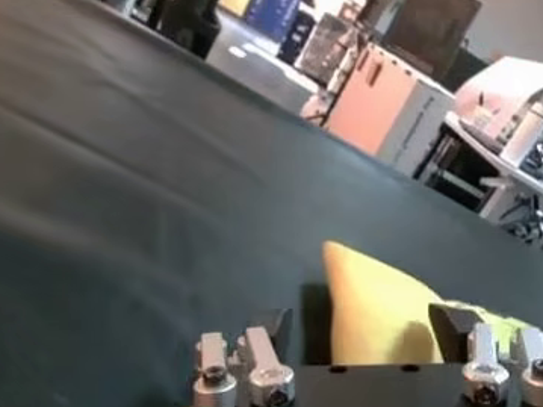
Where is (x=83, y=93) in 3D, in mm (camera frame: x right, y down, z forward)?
(-125, -75, 358)

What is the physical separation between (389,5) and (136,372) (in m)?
3.128

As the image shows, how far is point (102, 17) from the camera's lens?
532 millimetres

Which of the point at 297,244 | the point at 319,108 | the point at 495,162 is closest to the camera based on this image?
the point at 297,244

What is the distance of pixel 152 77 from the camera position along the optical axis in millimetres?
450

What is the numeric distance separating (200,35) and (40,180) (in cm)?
180.5

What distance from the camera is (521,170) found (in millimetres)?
1463

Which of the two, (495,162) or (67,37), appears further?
(495,162)

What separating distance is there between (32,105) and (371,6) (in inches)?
120.51

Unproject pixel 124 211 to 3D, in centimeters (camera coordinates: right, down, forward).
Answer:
(-7.2, 0.4, 26.1)

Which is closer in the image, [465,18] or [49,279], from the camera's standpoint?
[49,279]

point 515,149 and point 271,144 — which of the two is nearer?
point 271,144

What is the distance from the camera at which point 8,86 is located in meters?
0.313

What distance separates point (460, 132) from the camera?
164.9 centimetres

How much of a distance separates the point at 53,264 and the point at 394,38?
2.227 meters

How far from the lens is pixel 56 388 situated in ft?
0.539

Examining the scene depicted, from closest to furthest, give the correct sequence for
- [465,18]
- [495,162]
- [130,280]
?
[130,280] → [495,162] → [465,18]

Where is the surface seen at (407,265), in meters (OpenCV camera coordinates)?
(0.105, 0.048, 0.372)

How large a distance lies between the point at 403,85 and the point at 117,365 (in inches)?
47.02

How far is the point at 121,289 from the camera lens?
21.2 centimetres

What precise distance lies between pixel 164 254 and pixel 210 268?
2.3 centimetres

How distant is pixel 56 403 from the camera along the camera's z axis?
0.525 ft

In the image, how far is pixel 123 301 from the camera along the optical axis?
207 mm
